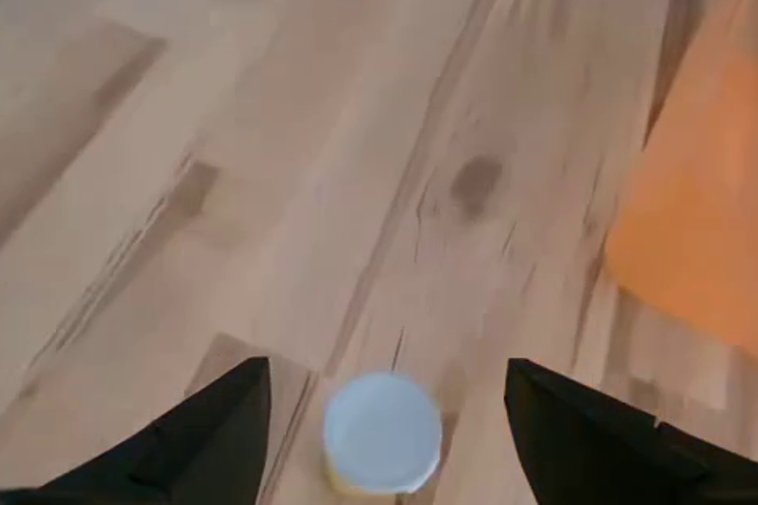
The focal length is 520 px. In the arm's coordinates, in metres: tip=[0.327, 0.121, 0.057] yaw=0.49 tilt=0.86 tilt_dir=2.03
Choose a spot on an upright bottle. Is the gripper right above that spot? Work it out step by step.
Upright bottle: pixel (381, 432)
Going straight down, the gripper lands at: (391, 389)
Gap right in the image ≈ -0.002 m
Gap up in the image ≈ -0.009 m
Image right, in the arm's axes = (cos(yaw), sin(yaw)) = (cos(0.49), sin(0.49)) = (0.882, 0.471)
Image up, in the arm's axes = (-sin(yaw), cos(yaw)) = (-0.471, 0.882)
Move = gap right * image right + gap up * image up = -0.002 * (0.882, 0.471) + (-0.009) * (-0.471, 0.882) = (0.002, -0.009) m
Goal = tip + move = (0.327, 0.121) + (0.002, -0.009) = (0.329, 0.112) m
Distance to move = sqrt(0.002^2 + (-0.009)^2) = 0.009 m
Lined up (within 0.02 m)? 0.009 < 0.02, so yes
